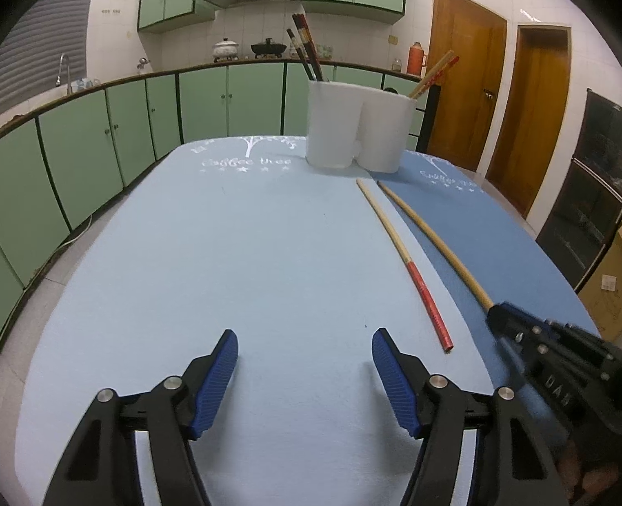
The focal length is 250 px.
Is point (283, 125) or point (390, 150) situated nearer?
point (390, 150)

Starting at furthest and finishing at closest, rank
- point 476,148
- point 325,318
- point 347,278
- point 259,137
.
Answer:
point 476,148 > point 259,137 > point 347,278 > point 325,318

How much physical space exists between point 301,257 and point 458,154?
2.865m

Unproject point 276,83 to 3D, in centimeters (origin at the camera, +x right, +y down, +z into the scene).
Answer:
(-25.1, -129.5, 157.9)

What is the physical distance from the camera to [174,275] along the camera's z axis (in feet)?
0.538

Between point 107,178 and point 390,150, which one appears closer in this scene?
point 390,150

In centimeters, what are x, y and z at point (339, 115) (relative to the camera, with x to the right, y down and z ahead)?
(3.8, -17.8, 28.7)

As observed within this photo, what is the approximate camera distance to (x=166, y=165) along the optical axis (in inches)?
12.77

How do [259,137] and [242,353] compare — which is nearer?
[242,353]

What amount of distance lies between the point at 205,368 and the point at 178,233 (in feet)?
0.514

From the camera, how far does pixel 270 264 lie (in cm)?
18.2

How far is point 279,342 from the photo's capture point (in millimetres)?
134

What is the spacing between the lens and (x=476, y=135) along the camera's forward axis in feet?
6.804

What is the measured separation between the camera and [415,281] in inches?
7.00

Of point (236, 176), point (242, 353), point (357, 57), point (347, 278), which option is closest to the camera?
point (242, 353)

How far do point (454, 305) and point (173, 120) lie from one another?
90.48 inches

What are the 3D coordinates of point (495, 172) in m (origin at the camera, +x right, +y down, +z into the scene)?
(2.068, -0.938, 2.145)

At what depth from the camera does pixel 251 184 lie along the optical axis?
0.914ft

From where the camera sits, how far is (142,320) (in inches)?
5.16

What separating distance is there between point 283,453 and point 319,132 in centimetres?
33.4

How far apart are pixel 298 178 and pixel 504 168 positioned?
9.701ft

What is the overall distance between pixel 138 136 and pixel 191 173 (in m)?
1.572

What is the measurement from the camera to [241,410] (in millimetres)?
101
